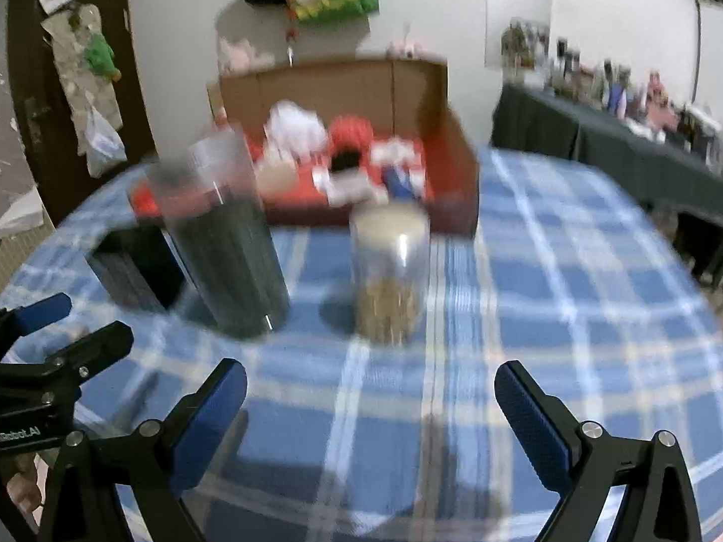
* **grip width for the smaller jar at pixel x=389, y=234:** 4 centimetres
* **longest side of the smaller jar at pixel x=389, y=234:** 8 centimetres
* **depth of the smaller jar at pixel x=389, y=234:** 15 centimetres
